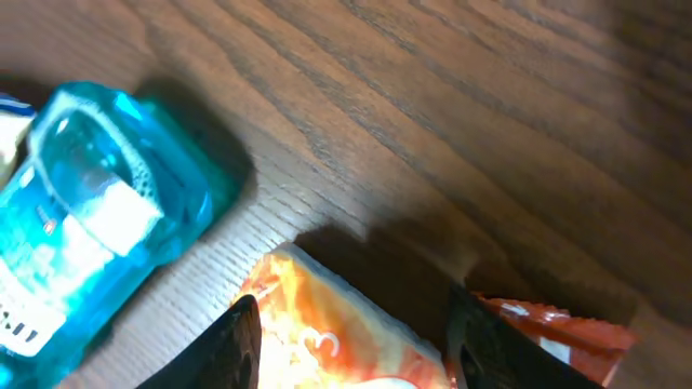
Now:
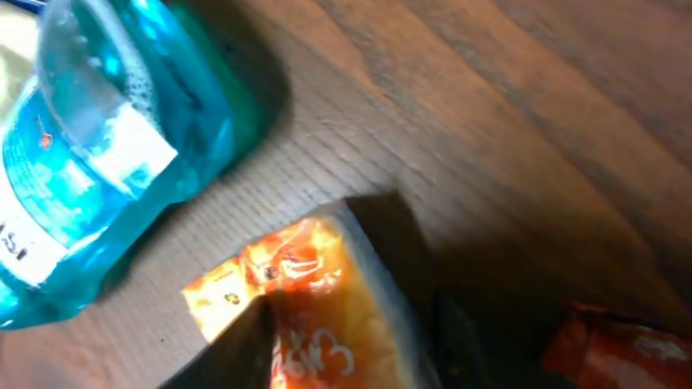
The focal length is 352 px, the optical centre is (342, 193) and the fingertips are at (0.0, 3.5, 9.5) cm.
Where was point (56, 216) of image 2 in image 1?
[57, 289]
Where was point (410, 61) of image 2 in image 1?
[340, 140]
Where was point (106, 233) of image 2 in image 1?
[105, 297]
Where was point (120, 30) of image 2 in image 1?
[118, 134]
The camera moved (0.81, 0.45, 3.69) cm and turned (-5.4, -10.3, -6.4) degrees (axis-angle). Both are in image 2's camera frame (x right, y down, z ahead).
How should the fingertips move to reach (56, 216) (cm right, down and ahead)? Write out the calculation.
Match in image 1: (57, 289)
Lens distortion: small
Corrected for the turn = (57, 289) rotated by (5.4, 10.3, 6.4) degrees = (147, 221)
Disparity in x = 147 - 56 = 91 px
Pixels from centre = 147 - 342 = -195 px
Depth = (focal length * move right - pixels from centre * move ahead) / disparity = (352 * 0.81 - (-195) * 3.69) / 91 = (285.12 - (-719.55)) / 91 = 1004.67 / 91 = 11.0 cm
Right of the camera ~ -9.1 cm
Down from the camera ~ 0.7 cm
From the fingertips = (right, down, depth) - fingertips = (-9.1, 0.7, 11.0) - (0.0, 3.5, 9.5) = (-9.1, -2.8, 1.5) cm
Between the fingers? no
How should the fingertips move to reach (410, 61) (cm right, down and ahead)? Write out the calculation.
Match in image 1: (340, 140)
Lens distortion: small
Corrected for the turn = (340, 140) rotated by (5.4, 10.3, 6.4) degrees = (412, 108)
Disparity in y = 108 - 61 = 47 px
Pixels from centre = 108 - 193 = -85 px
Depth = (focal length * move down - pixels from centre * move ahead) / disparity = (352 * 0.45 - (-85) * 3.69) / 47 = (158.4 - (-313.65)) / 47 = 472.05 / 47 = 10.0 cm
Right of the camera = (x - centre x) * depth / focal length = (410 - 342) * 10.0 / 352 = 1.9 cm
Down from the camera = (y - centre y) * depth / focal length = (61 - 193) * 10.0 / 352 = -3.8 cm
From the fingertips = (right, down, depth) - fingertips = (1.9, -3.8, 10.0) - (0.0, 3.5, 9.5) = (1.9, -7.3, 0.5) cm
Between the fingers? no
